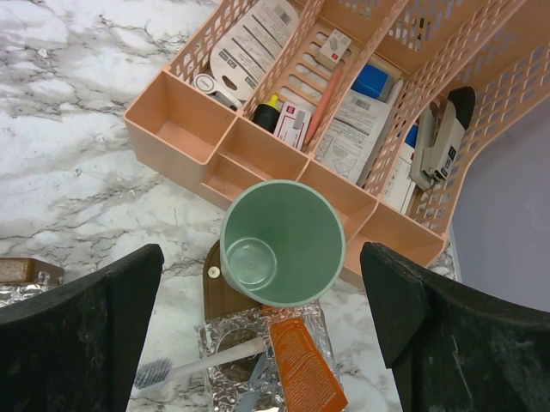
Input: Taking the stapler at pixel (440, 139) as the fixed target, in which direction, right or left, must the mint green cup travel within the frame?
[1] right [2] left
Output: 1
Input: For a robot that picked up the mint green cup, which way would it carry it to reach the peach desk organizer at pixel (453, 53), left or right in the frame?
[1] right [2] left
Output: 1
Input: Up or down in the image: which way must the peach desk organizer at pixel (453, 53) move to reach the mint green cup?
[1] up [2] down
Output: 2
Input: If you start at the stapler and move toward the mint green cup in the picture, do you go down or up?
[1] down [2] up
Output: 1
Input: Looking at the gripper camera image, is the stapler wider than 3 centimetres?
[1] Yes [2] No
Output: 1
